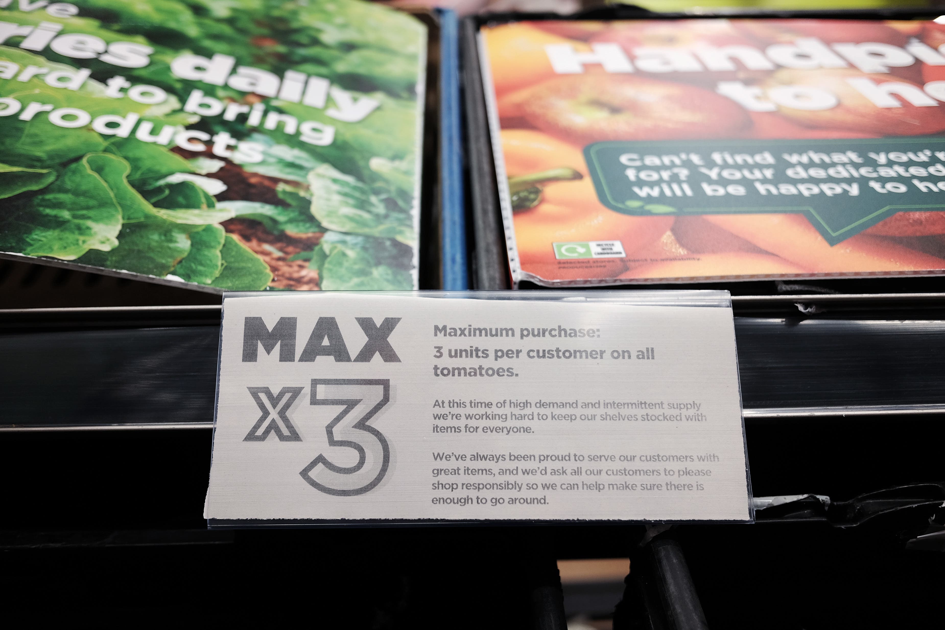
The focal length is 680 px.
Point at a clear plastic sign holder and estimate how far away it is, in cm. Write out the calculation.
Position in the image: (477, 408)
Edges: (216, 412), (738, 408)
Span in pixels = √((738 − 216)² + (412 − 408)²) = 522 px
Real span ≈ 15.0 cm
Depth = focal length × real span / span in pixels = 680 × 15.0 / 522 = 19.5 cm
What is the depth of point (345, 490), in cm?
19.1
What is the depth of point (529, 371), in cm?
19.8
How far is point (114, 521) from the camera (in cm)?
24.5
